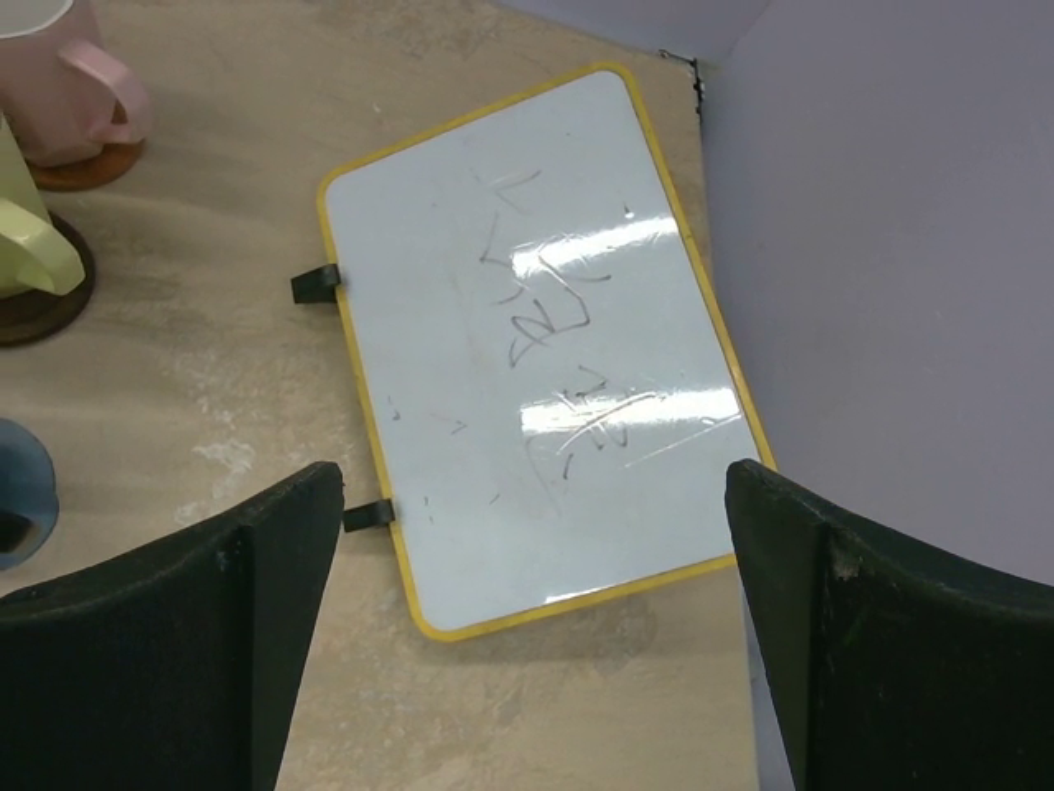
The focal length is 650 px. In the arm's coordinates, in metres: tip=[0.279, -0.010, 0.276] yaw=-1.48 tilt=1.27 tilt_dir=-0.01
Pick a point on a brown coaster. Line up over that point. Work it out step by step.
Brown coaster: pixel (35, 313)
Where the gripper would land: (391, 581)
Offset right in the image: about -0.209 m
Offset up in the image: about 0.135 m
Image right, in the arm's axes = (cos(yaw), sin(yaw)) = (cos(-1.48), sin(-1.48)) = (0.091, -0.996)
Image up, in the arm's axes = (-sin(yaw), cos(yaw)) = (0.996, 0.091)
Move = offset right * image right + offset up * image up = -0.209 * (0.091, -0.996) + 0.135 * (0.996, 0.091) = (0.115, 0.220) m
Goal = tip + move = (0.279, -0.010) + (0.115, 0.220) = (0.394, 0.210) m
Length of the move = sqrt(0.115^2 + 0.220^2) = 0.248 m
Lined up to begin with (within 0.02 m)? 0.248 >= 0.02, so no
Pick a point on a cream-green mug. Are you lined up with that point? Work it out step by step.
Cream-green mug: pixel (38, 259)
Where the gripper would land: (391, 581)
Offset right in the image: about -0.176 m
Offset up in the image: about 0.120 m
Image right, in the arm's axes = (cos(yaw), sin(yaw)) = (cos(-1.48), sin(-1.48)) = (0.091, -0.996)
Image up, in the arm's axes = (-sin(yaw), cos(yaw)) = (0.996, 0.091)
Move = offset right * image right + offset up * image up = -0.176 * (0.091, -0.996) + 0.120 * (0.996, 0.091) = (0.104, 0.186) m
Goal = tip + move = (0.279, -0.010) + (0.104, 0.186) = (0.383, 0.176) m
Length of the move = sqrt(0.104^2 + 0.186^2) = 0.213 m
Lined up (within 0.02 m)? 0.213 >= 0.02, so no
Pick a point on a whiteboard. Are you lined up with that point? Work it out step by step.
Whiteboard: pixel (554, 399)
Where the gripper would land: (391, 581)
Offset right in the image: about 0.072 m
Offset up in the image: about 0.093 m
Image right, in the arm's axes = (cos(yaw), sin(yaw)) = (cos(-1.48), sin(-1.48)) = (0.091, -0.996)
Image up, in the arm's axes = (-sin(yaw), cos(yaw)) = (0.996, 0.091)
Move = offset right * image right + offset up * image up = 0.072 * (0.091, -0.996) + 0.093 * (0.996, 0.091) = (0.099, -0.063) m
Goal = tip + move = (0.279, -0.010) + (0.099, -0.063) = (0.378, -0.073) m
Length of the move = sqrt(0.099^2 + (-0.063)^2) = 0.117 m
Lined up (within 0.02 m)? 0.117 >= 0.02, so no
